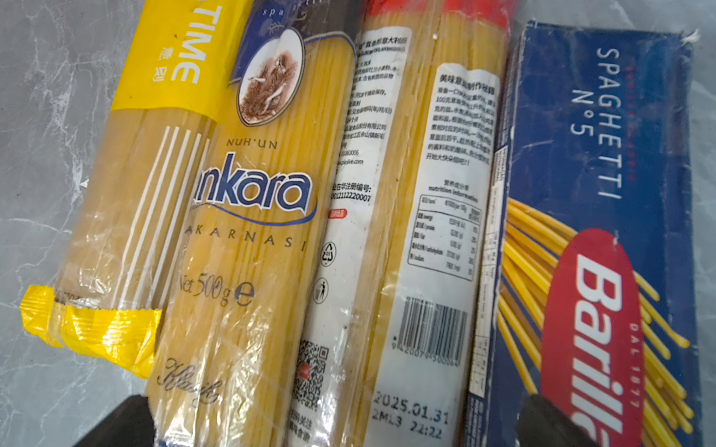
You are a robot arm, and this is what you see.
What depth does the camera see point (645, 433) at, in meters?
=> Approx. 0.128 m
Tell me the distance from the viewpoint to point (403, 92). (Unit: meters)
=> Approx. 0.177 m
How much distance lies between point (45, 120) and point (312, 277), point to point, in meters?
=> Approx. 0.235 m
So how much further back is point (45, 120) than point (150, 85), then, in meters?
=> Approx. 0.048 m
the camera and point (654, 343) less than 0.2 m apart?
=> Yep
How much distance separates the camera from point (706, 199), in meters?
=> Approx. 0.179 m
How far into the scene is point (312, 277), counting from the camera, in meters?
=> Approx. 0.163 m
